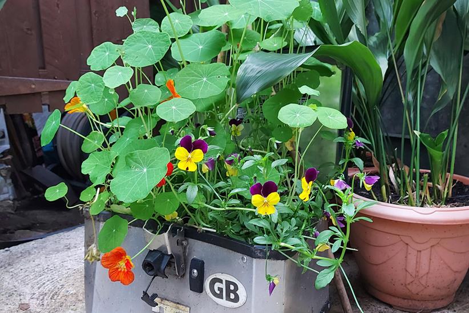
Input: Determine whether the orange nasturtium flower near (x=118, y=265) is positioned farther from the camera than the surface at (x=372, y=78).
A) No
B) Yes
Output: A
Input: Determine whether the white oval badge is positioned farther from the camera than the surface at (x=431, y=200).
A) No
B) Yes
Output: A
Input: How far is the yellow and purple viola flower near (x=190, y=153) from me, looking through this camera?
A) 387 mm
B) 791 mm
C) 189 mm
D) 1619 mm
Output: B
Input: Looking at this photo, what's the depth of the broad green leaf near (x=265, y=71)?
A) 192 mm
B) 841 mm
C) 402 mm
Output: B
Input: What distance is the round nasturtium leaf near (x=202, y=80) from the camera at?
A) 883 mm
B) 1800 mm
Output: A
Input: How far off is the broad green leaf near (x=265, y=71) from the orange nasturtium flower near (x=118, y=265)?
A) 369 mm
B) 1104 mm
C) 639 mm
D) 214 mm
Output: A
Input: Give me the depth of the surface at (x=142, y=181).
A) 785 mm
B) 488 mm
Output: A
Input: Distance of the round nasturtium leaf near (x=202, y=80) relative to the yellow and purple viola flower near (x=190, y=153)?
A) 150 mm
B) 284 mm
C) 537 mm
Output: A
